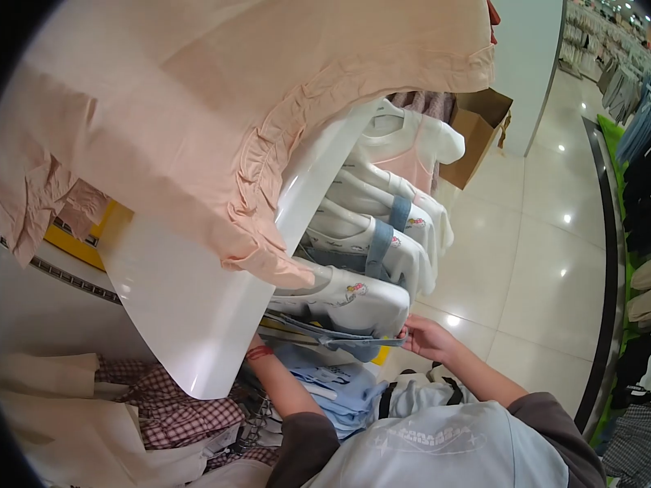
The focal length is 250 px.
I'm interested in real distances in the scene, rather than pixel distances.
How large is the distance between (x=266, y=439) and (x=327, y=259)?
0.457m

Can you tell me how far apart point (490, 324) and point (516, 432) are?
1157 mm

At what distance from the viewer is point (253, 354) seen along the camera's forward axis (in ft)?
1.351

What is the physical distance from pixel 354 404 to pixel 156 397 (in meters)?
0.433

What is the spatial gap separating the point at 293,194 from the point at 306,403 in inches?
14.53

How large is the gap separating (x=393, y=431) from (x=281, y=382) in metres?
0.216

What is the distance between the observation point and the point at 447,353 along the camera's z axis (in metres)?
0.353

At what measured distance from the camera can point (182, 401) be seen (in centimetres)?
33.9

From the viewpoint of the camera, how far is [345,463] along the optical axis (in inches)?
8.07

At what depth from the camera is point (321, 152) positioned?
18.0 cm

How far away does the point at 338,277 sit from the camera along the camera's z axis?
353mm

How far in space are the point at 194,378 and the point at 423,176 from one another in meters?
0.656

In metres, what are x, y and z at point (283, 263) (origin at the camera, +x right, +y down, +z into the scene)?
(-0.015, 0.007, 0.091)

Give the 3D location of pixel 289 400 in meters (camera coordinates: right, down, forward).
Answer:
(-0.067, 0.265, 0.363)

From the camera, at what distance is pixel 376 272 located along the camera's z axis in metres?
0.507

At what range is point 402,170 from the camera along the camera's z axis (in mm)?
601

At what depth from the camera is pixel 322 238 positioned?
0.476m

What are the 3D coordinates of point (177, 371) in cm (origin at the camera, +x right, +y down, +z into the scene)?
(-10.5, 8.6, 13.5)
